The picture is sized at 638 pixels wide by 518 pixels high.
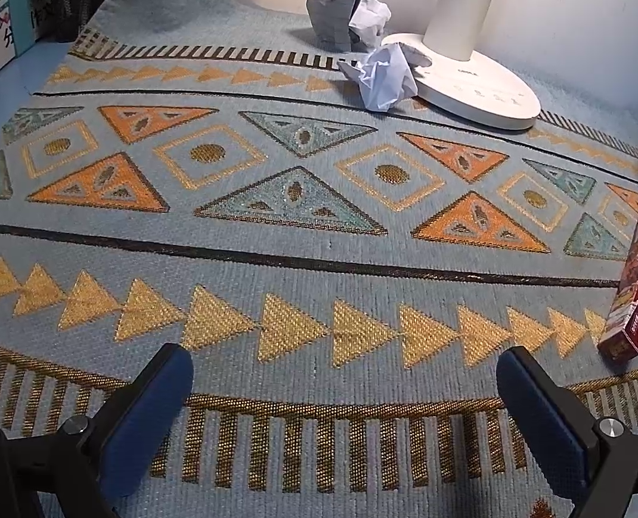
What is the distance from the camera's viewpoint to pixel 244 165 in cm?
18.2

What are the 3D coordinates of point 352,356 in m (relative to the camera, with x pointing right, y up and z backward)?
(0.012, -0.036, -0.131)

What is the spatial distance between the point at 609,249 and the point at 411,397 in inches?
7.31

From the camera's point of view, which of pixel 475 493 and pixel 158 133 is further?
pixel 158 133

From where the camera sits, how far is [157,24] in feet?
0.882

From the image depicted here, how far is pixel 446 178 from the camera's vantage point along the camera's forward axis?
0.664 feet

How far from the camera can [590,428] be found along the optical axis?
59 millimetres

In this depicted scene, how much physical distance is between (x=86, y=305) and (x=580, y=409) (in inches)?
6.50

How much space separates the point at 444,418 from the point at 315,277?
7.5cm

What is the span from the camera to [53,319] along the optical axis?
0.383 feet

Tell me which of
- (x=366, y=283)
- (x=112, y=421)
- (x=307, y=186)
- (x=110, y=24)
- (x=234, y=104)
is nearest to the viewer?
(x=112, y=421)

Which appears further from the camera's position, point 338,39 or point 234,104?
point 338,39

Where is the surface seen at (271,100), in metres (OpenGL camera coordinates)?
(-0.033, 0.104, -0.224)

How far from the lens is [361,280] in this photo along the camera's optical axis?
5.95 inches

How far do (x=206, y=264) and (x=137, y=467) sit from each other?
88mm

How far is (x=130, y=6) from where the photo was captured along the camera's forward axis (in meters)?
0.240

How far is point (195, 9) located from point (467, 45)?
0.266 metres

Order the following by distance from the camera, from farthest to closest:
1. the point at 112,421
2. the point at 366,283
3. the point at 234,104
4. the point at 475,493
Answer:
1. the point at 234,104
2. the point at 366,283
3. the point at 475,493
4. the point at 112,421

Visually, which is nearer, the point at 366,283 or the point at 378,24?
the point at 366,283

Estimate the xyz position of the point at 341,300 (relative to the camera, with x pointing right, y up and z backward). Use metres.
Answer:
(0.009, -0.016, -0.144)

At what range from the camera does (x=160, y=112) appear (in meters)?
0.203

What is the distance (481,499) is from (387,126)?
0.701 feet

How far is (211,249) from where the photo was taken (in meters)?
0.149
